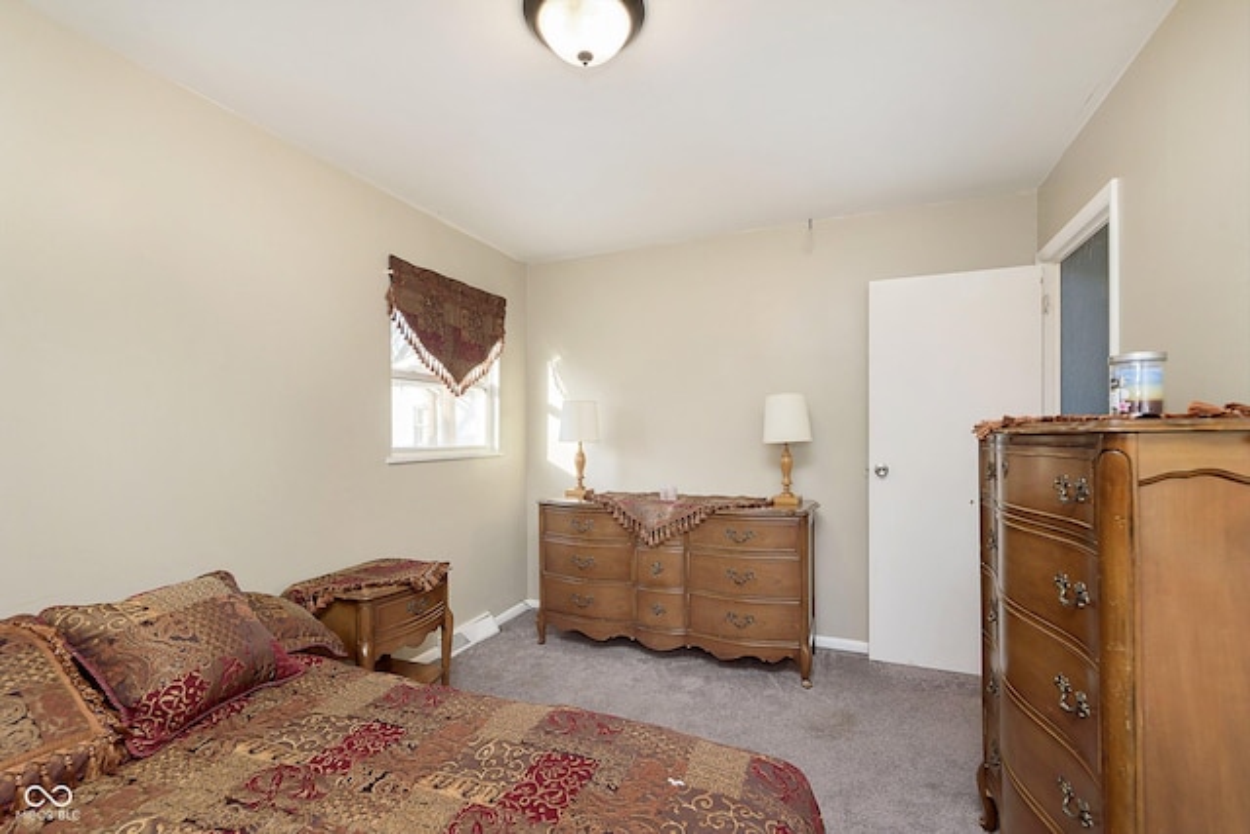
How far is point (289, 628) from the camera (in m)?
1.959
